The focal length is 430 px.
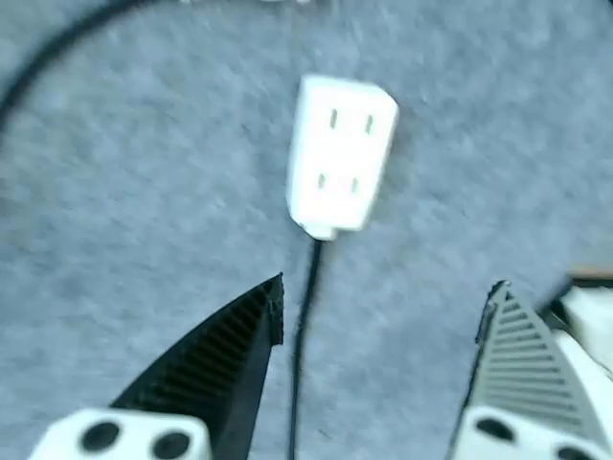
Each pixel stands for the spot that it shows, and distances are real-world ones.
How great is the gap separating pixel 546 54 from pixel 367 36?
0.221ft

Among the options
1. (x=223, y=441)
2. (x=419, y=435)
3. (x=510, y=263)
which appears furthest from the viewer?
(x=419, y=435)

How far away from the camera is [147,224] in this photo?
0.552ft

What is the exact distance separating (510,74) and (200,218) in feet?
0.419

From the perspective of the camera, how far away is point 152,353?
0.659ft

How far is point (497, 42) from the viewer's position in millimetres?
152

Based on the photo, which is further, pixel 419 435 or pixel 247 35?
pixel 419 435

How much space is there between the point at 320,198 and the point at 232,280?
0.060 meters

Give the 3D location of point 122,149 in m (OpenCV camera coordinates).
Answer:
(-0.065, -0.029, 0.153)

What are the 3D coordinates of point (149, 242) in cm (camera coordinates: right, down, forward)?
(-6.3, 0.5, 17.2)

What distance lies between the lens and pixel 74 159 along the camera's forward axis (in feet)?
0.500

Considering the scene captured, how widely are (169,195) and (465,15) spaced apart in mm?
122

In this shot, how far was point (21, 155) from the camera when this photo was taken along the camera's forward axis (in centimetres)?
14.9

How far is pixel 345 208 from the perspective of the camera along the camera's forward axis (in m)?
0.155

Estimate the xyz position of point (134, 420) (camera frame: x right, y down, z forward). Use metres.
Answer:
(-0.030, 0.032, 0.075)

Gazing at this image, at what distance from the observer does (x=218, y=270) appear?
7.21 inches

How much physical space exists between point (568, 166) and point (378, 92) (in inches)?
3.87

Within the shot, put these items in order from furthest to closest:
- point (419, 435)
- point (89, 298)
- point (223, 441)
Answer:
1. point (419, 435)
2. point (89, 298)
3. point (223, 441)

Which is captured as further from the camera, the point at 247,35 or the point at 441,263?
the point at 441,263

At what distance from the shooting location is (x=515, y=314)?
10.6 cm

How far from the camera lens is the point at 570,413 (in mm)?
78

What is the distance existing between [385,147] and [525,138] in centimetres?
6.7

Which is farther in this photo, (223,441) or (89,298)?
(89,298)
